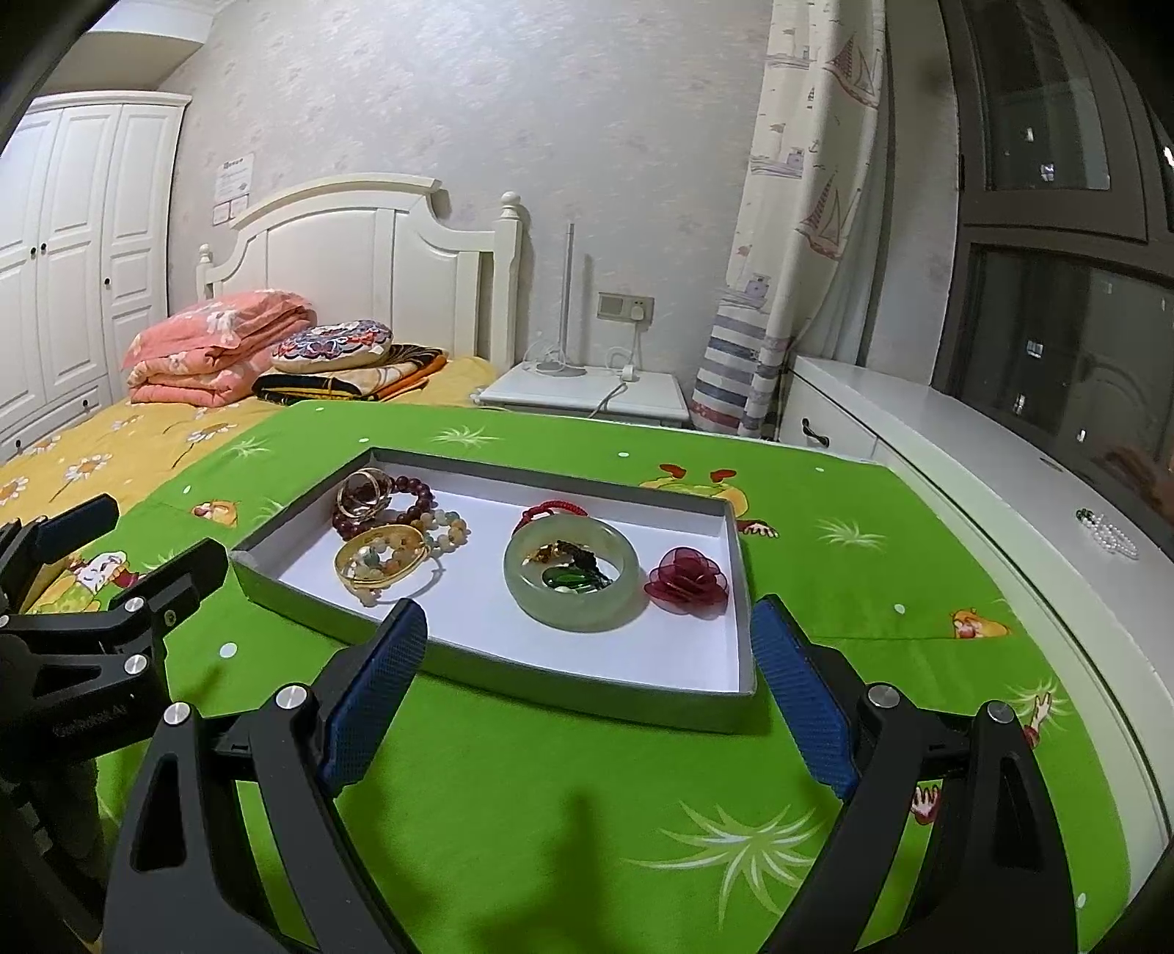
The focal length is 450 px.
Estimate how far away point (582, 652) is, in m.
0.220
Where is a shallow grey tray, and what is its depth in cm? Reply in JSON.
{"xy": [588, 694], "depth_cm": 17.7}
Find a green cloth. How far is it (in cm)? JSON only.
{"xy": [588, 808], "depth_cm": 14.6}
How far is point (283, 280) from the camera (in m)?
1.323
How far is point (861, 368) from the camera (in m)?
0.863
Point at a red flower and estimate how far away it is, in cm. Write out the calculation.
Pixel: (687, 577)
Edge pixels: (681, 612), (697, 550)
Apparent size = sqrt((697 - 681)^2 + (612 - 550)^2) = 64 px
Physical size: about 3.7 cm
Distance = focal length * physical size / apparent size = 450 * 3.7 / 64 = 26.0 cm
